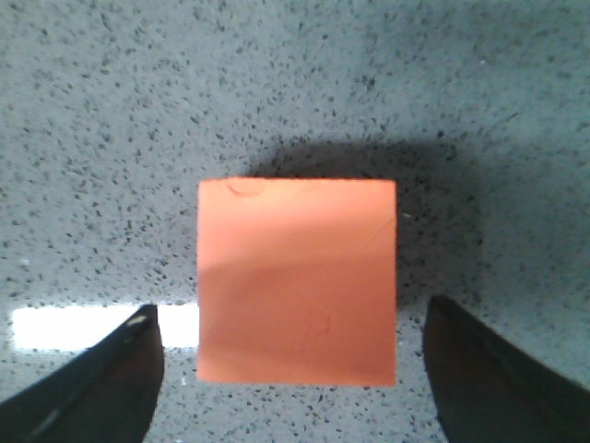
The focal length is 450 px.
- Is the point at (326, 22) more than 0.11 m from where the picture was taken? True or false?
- true
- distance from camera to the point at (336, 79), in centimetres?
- 18.3 cm
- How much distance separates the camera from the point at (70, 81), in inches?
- 7.3 in
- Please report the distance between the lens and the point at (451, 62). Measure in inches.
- 7.3 in
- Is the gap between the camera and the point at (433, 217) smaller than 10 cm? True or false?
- false
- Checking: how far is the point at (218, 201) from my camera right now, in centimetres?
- 11.9 cm
